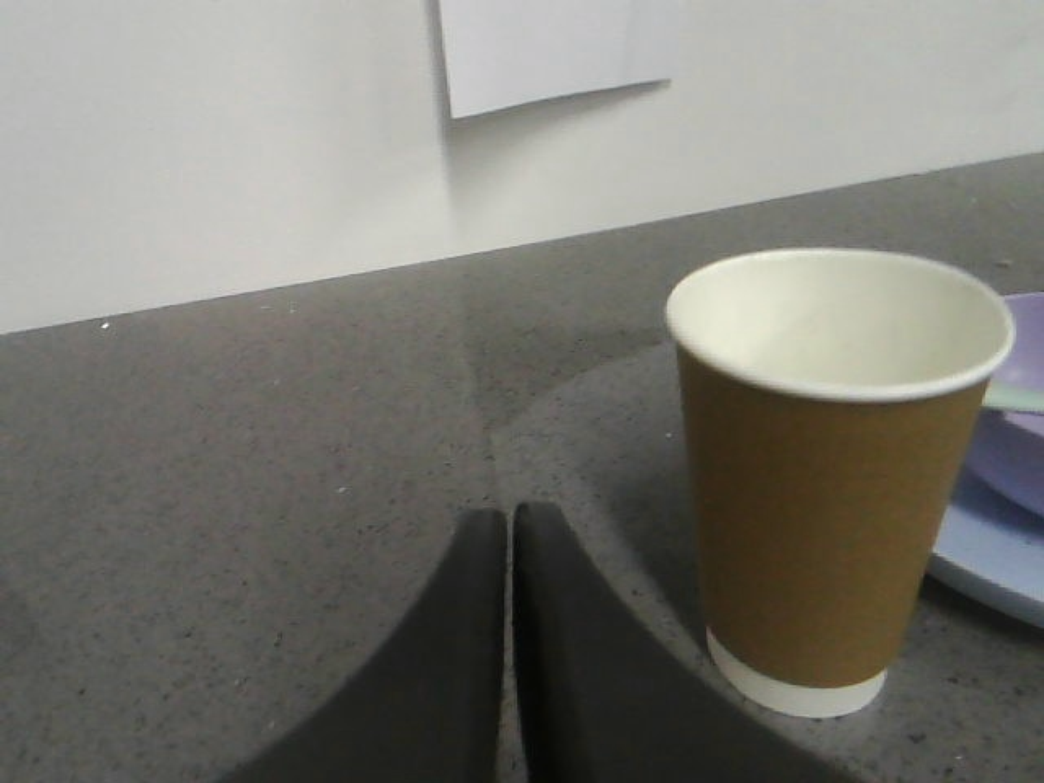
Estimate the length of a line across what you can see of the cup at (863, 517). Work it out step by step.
Actual size ~ 13.6 cm
Opposite edges: (831, 249), (884, 685)
Apparent size = sqrt((884 - 831)**2 + (685 - 249)**2) = 439 px
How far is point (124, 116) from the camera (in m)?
0.53
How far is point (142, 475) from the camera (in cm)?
40.3
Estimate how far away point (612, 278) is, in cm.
57.0
